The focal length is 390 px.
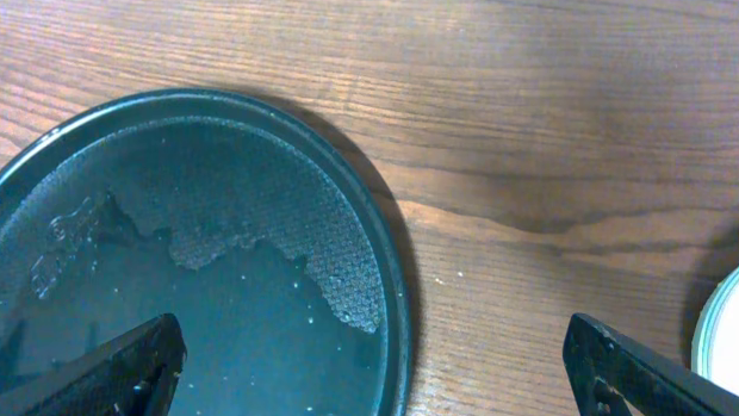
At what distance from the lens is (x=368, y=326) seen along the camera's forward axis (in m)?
0.258

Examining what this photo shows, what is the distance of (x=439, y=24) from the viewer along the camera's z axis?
307mm

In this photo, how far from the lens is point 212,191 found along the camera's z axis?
29.5 cm

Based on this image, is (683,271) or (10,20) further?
(10,20)

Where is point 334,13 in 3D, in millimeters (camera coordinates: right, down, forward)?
(-29, -162, 321)

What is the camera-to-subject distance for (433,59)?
11.85 inches

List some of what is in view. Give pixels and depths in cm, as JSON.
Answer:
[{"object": "tray", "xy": [229, 268], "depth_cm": 28.0}, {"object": "plate", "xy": [731, 322], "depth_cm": 21.9}]

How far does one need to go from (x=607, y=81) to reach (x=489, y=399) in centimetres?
23.7

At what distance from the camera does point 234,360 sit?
265 millimetres

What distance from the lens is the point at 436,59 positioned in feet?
0.986

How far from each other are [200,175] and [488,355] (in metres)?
0.245

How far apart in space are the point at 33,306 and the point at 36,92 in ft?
0.623

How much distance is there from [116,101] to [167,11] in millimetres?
102

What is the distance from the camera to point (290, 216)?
283 millimetres

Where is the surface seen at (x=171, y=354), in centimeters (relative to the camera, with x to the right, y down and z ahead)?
(-4.7, 3.5, 9.1)

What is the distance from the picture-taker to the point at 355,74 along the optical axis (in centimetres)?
30.6

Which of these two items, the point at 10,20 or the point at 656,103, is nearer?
the point at 656,103
